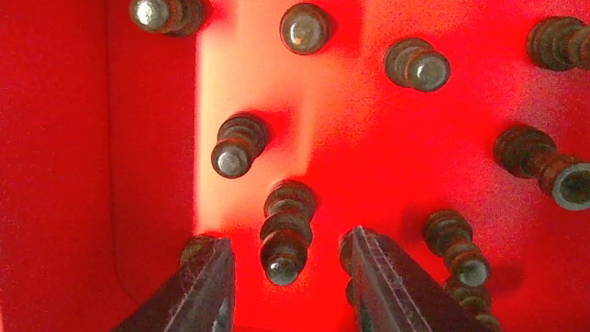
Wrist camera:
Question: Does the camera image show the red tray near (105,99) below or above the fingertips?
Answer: In the camera image, the red tray near (105,99) is above the fingertips.

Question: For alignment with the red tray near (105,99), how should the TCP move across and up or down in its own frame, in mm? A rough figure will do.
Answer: 65 mm to the left and 22 mm up, roughly.

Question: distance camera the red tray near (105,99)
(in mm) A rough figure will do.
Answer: Roughly 128 mm.

